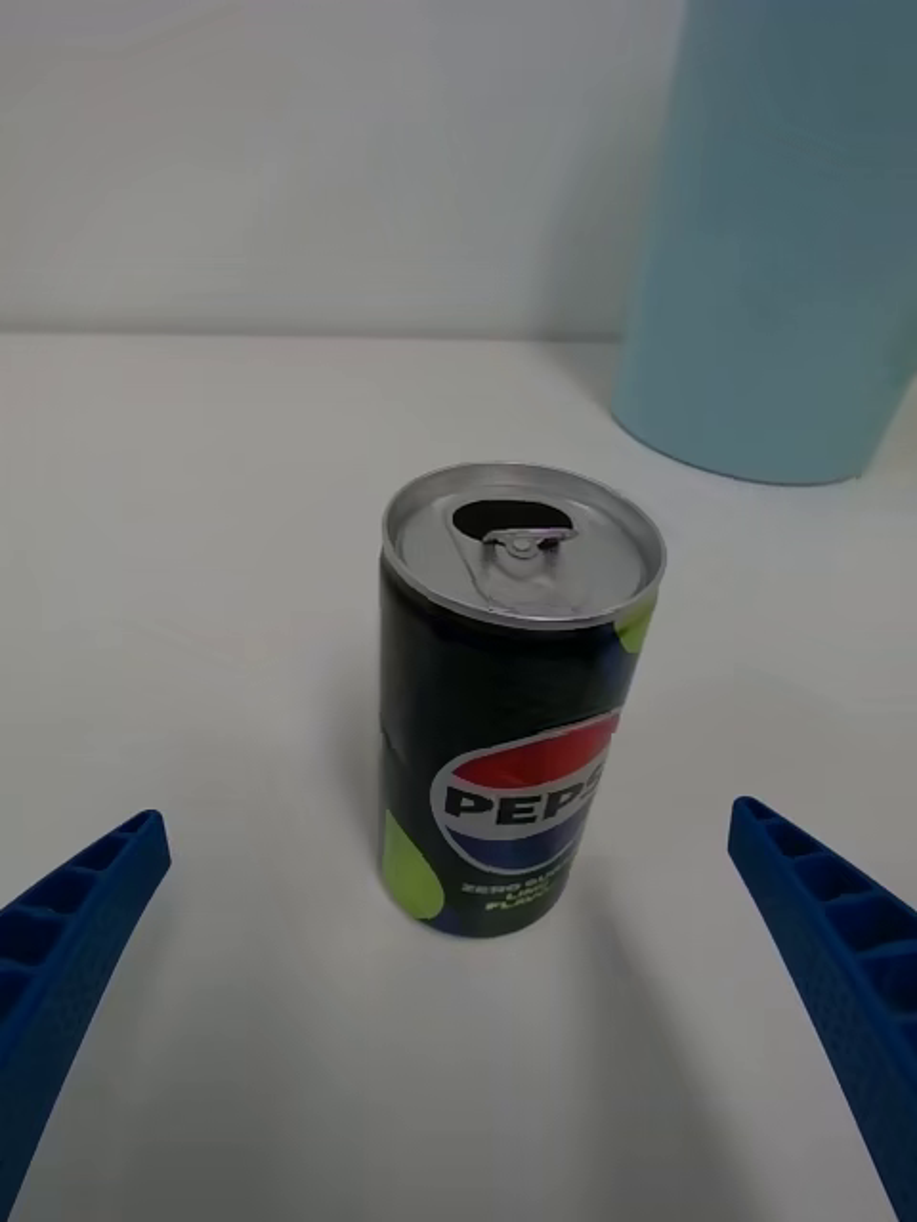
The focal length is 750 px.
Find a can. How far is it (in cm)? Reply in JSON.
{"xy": [516, 715], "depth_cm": 12.8}
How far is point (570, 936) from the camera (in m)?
0.175
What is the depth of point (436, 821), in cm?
15.0
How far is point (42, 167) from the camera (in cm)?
43.2
